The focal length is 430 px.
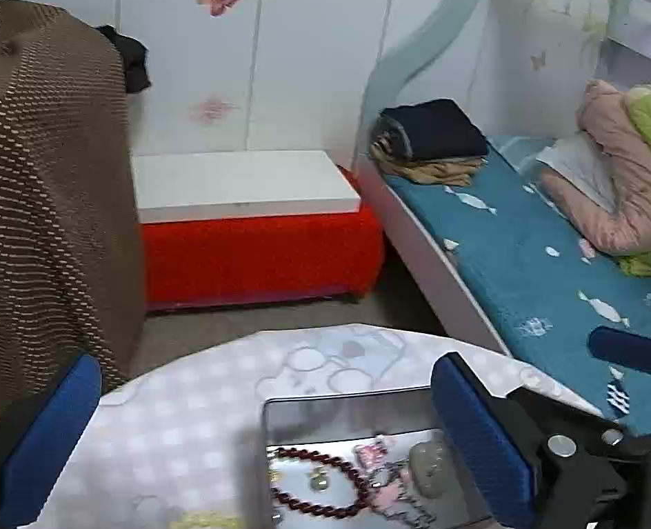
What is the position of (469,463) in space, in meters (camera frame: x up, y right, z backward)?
(-0.048, 0.036, -0.090)

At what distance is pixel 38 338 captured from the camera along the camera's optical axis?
50.6cm

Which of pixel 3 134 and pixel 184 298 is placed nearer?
pixel 3 134

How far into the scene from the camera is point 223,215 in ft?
3.458

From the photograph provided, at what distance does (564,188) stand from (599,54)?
0.844 meters

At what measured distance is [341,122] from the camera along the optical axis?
1.327 metres

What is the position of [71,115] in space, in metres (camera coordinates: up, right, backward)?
(0.216, -0.366, -0.509)

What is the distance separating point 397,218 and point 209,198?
520mm

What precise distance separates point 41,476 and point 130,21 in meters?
1.186

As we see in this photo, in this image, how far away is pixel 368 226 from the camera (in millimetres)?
1178

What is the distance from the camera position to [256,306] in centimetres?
129.7

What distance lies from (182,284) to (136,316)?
0.720 feet

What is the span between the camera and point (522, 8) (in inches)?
47.63

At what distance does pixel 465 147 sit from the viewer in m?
1.196

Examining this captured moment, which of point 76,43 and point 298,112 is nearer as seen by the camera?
point 76,43

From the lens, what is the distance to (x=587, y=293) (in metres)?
0.947

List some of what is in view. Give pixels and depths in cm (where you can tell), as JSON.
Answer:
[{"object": "grey metal tin", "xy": [314, 410], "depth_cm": 23.9}, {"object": "dark red bead bracelet", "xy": [321, 490]}]
